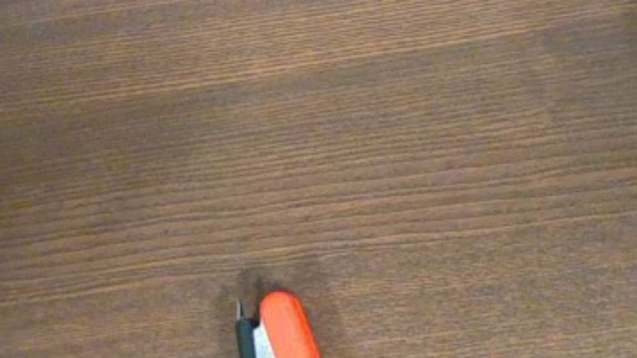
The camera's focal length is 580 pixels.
Am I right that pixel (210, 312) is closer to the camera than pixel (64, 66), or not? Return a boolean. true
What's the camera depth reading for pixel (429, 260)? [centimeters] Use a full sentence. Relative to the camera, pixel (429, 260) sits at a depth of 28.0 centimeters.
Tell me how far it is between pixel (634, 264) and pixel (609, 252). [centimeters] Tell me briefly. Straight-line distance, pixel (634, 264) to pixel (609, 252): 1.3 centimeters.
Could you estimate how far pixel (634, 264) is from the camera? [centimeters] Tell me briefly. Pixel (634, 264) appears at a camera distance of 25.8 centimeters.
Where along the depth axis is pixel (609, 252), counting from the camera? [centimeters] Tell me briefly. Pixel (609, 252) is at a depth of 26.2 centimeters.
Give me the depth of pixel (362, 179). [centimeters] Tell me briefly. Pixel (362, 179) is at a depth of 30.0 centimeters.
What's the z-distance of pixel (461, 195) from the camera? [centimeters] Use a full sentence. From the look of it, pixel (461, 195) is 28.6 centimeters from the camera.
Any idea how far pixel (64, 66) is from pixel (362, 179)? [centimeters] Tell me briefly. As the crow flies, pixel (64, 66) to pixel (362, 179) is 19.3 centimeters.
